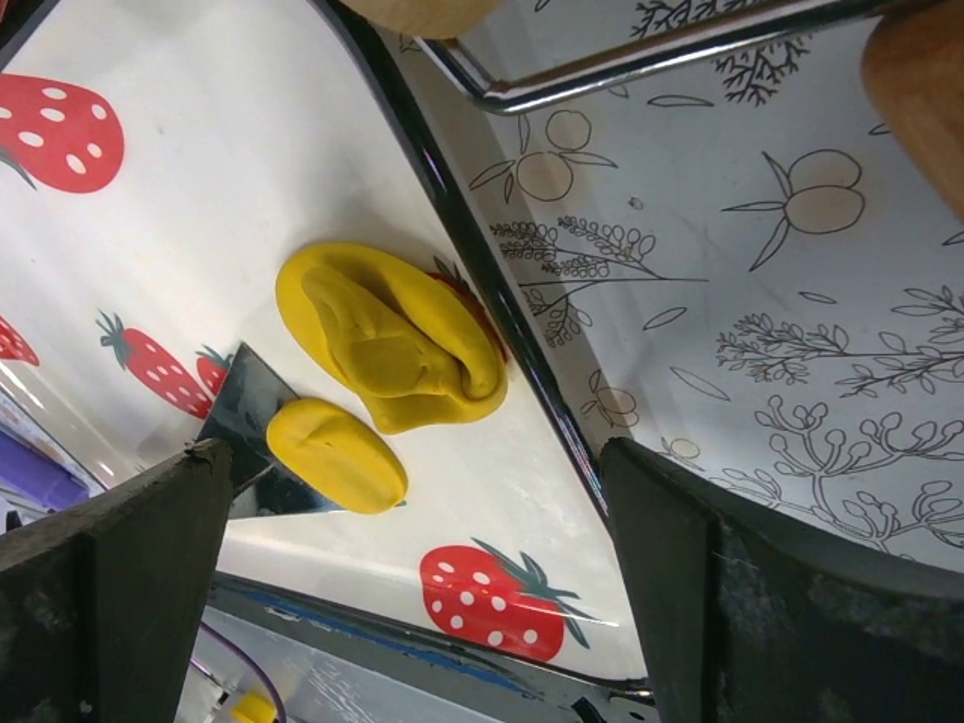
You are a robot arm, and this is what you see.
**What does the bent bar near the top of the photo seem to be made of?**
Shiny metal

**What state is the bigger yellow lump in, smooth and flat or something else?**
Folded over on itself

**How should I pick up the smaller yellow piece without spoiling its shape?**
Pinch it lightly from the sides, since it looks soft and could dent.

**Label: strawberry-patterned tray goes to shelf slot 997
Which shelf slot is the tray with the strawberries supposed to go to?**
Slot 997

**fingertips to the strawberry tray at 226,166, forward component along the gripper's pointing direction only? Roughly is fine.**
Around 6cm

